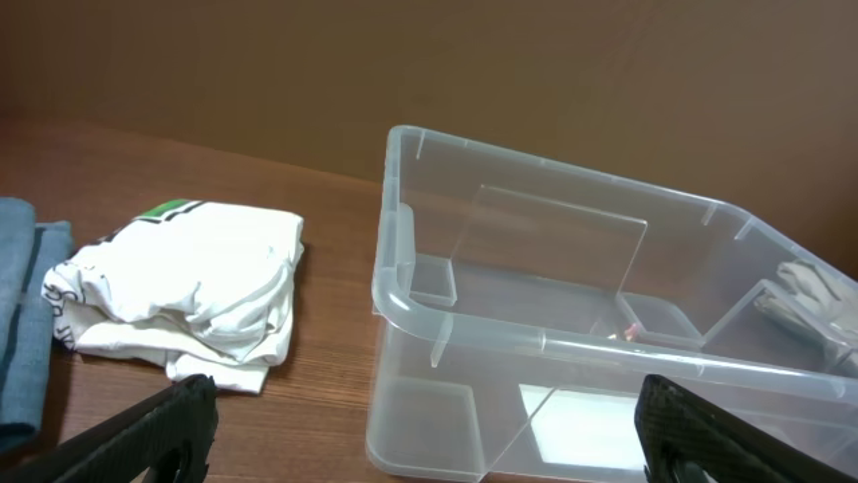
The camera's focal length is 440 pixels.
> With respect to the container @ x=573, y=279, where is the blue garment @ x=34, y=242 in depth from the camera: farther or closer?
Closer.
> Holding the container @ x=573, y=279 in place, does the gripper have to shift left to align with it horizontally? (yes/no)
No.
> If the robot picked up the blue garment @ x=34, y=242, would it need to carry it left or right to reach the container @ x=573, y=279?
Right.
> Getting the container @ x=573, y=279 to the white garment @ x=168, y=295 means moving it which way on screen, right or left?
Left.
